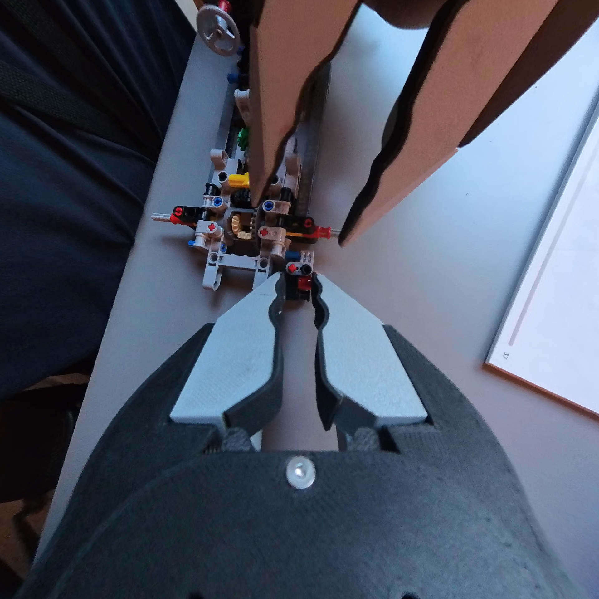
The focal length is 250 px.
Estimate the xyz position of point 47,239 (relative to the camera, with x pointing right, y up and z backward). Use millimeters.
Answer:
(-127, 30, -127)

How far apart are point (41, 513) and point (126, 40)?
1374 mm

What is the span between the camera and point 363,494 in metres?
0.047

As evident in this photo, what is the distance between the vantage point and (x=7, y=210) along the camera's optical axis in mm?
110

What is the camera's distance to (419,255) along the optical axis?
154mm

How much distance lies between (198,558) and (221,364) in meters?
0.044

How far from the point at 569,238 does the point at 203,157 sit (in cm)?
23.7

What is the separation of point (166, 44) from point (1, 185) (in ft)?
0.478

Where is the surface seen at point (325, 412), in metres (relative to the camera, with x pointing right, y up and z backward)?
(0.008, -0.034, -0.076)

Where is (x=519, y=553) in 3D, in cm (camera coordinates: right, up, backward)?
(3.5, -4.1, -4.0)

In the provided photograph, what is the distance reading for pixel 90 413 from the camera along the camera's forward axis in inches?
6.72

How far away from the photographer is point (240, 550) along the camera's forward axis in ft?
0.132

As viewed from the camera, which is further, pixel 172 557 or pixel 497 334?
pixel 497 334

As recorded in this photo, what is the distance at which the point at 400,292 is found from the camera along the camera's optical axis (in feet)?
0.502

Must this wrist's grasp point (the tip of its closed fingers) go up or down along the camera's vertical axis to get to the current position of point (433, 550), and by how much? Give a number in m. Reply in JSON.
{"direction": "down", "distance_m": 0.055}

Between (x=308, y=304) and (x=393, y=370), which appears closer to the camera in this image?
(x=393, y=370)

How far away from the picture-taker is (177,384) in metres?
0.072

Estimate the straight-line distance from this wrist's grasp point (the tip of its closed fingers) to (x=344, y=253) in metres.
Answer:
0.034

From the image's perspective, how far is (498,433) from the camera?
5.31 inches

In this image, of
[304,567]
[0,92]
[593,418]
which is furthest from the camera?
[593,418]

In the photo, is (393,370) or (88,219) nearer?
(393,370)

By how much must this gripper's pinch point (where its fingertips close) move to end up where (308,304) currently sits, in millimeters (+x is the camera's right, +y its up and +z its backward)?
(6, -17, -7)

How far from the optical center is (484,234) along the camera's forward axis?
150mm

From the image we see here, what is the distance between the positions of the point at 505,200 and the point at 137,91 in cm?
23.5

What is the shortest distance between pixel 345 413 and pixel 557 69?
246mm

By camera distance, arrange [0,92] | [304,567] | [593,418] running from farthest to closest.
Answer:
[593,418] → [0,92] → [304,567]

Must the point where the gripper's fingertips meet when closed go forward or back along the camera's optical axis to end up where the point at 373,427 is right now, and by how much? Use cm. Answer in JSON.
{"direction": "back", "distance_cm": 9.0}
